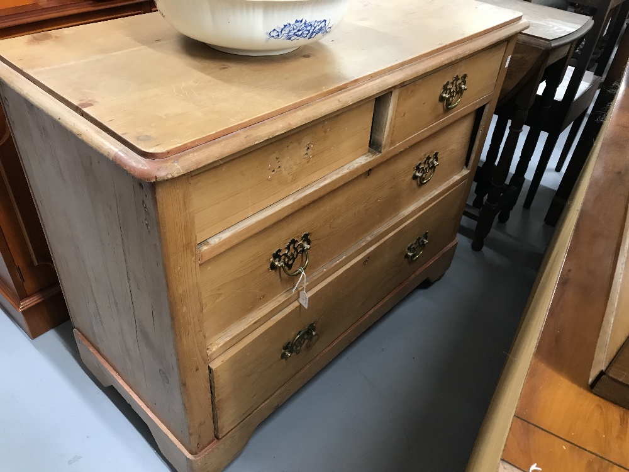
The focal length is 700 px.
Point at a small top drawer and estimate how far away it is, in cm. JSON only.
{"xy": [277, 169], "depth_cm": 134.1}
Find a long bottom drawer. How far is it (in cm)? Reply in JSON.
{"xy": [326, 313], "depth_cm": 173.6}
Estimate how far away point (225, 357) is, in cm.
146.8
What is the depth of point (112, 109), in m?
1.216
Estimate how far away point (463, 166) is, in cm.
203.1
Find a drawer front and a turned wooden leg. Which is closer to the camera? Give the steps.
Drawer front: pixel (327, 226), depth ≈ 156.6 cm
Turned wooden leg: pixel (506, 160), depth ≈ 229.7 cm
Comparison: 156.6 < 229.7
Closer to the camera: drawer front
